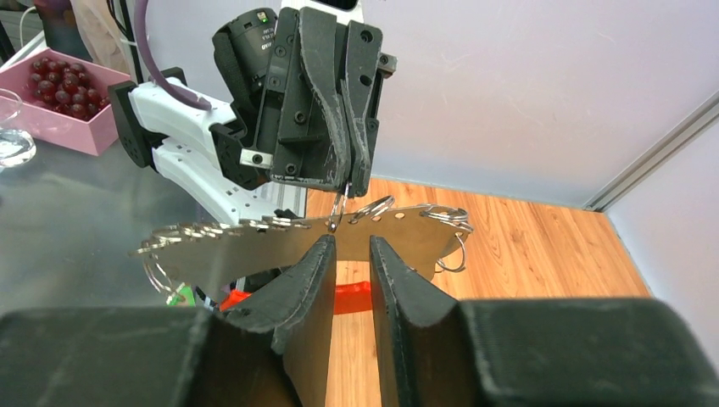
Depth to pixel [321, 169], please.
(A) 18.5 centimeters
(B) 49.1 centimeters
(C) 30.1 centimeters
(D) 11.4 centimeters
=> A
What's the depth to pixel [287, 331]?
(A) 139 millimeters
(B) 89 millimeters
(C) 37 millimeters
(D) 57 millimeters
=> D
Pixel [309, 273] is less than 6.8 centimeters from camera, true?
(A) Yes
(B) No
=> B
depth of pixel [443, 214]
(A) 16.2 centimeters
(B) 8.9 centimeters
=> A
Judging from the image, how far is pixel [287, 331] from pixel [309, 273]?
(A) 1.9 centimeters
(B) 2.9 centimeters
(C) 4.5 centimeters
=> C
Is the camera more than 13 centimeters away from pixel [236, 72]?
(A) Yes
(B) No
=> A
